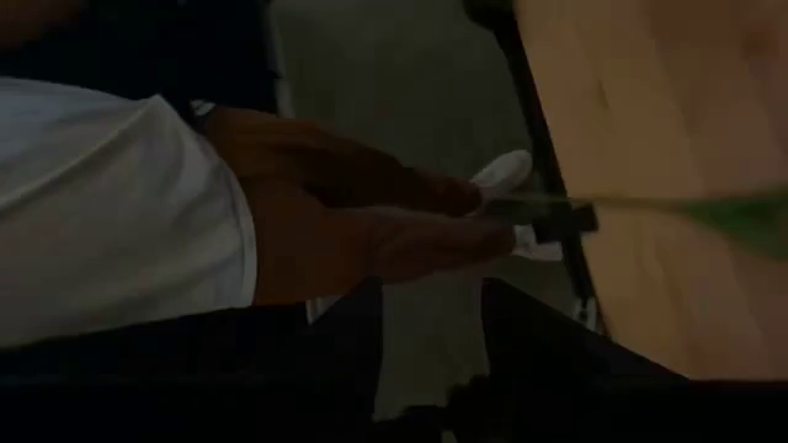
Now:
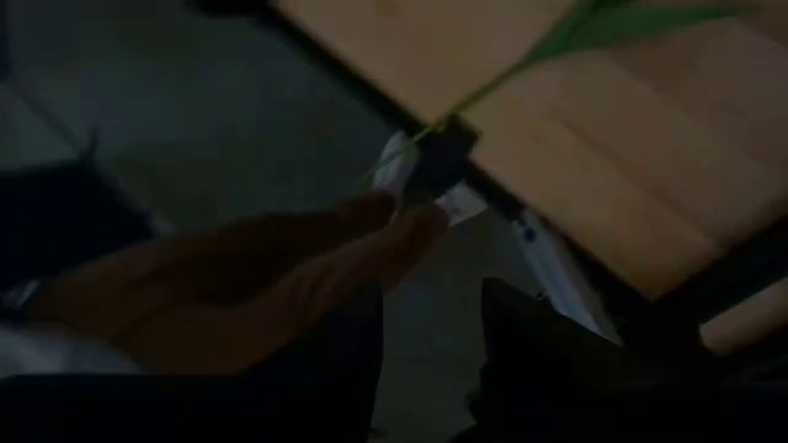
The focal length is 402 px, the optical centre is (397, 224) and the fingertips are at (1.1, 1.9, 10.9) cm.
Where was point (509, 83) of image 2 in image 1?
[648, 212]
